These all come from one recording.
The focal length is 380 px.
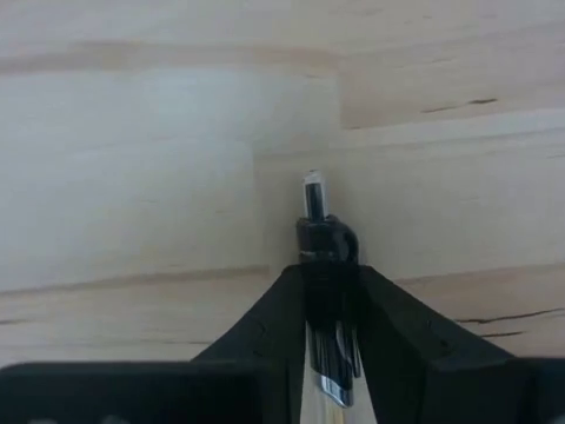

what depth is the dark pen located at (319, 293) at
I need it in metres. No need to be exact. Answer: roughly 0.09m
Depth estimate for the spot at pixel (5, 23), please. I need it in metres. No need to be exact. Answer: roughly 0.09m
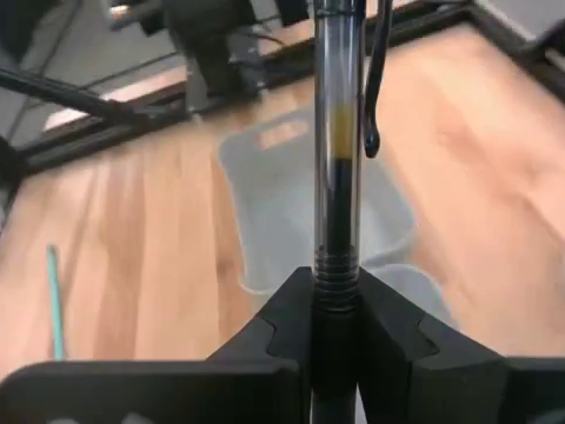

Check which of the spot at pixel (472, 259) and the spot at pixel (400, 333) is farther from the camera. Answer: the spot at pixel (472, 259)
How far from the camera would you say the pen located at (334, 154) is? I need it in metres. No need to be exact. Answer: roughly 0.08m
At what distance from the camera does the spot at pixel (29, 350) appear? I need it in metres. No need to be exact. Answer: roughly 0.40m
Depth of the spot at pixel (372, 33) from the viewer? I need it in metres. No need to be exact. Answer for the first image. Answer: roughly 0.09m
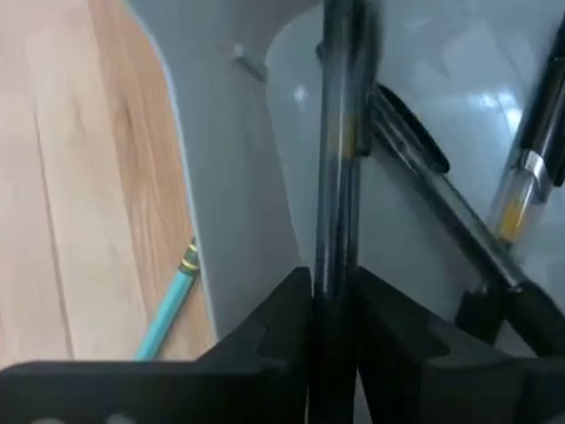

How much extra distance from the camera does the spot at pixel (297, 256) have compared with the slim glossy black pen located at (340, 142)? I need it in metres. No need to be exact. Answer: roughly 0.05m
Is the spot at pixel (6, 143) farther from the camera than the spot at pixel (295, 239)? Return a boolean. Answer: true
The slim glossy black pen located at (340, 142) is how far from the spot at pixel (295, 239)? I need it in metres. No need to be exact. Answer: roughly 0.05m
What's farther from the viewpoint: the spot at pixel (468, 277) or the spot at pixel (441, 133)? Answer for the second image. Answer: the spot at pixel (441, 133)
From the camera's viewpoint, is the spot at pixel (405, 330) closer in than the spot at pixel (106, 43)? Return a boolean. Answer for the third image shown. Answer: true
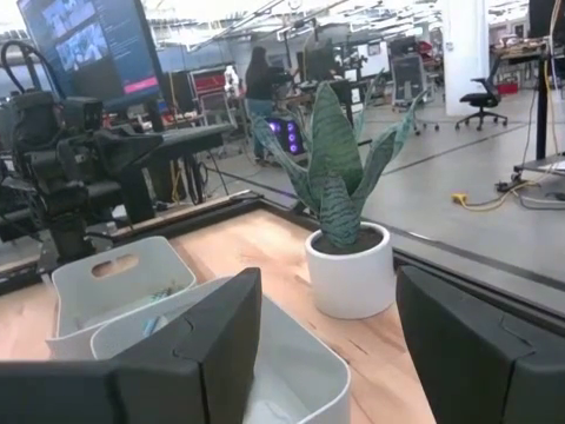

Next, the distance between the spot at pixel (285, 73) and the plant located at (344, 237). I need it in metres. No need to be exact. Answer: roughly 4.87m
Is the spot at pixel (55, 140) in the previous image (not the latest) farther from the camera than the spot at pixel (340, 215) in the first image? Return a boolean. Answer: true
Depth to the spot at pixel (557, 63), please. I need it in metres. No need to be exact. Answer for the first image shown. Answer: roughly 0.09m
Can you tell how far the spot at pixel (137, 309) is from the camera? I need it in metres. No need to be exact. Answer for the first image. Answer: roughly 0.10m
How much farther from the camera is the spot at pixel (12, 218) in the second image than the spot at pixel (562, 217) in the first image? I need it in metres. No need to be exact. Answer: 0.46m
